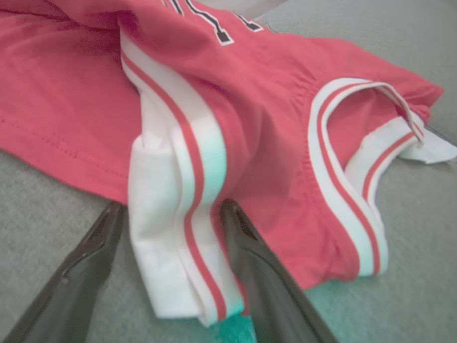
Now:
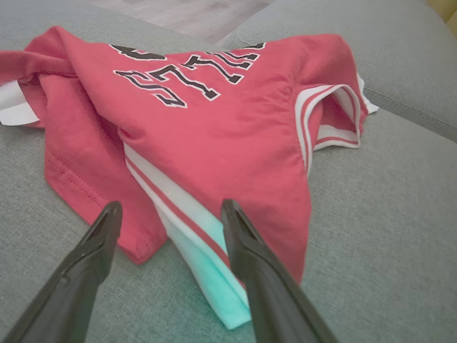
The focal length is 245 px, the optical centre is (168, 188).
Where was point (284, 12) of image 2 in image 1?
[336, 3]
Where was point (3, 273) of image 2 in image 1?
out of view
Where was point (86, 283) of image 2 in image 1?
on the gripper
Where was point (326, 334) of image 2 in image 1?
on the gripper
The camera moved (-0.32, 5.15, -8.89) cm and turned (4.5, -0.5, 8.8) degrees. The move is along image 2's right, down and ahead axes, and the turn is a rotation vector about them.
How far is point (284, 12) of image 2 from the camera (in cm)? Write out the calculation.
Same point in image 1: (336, 3)
Lens distortion: too large to triangulate
Depth ≈ 55.9 cm
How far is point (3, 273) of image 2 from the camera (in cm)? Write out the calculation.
Same point in image 1: out of view, so can't triangulate
Depth ≈ 13.3 cm
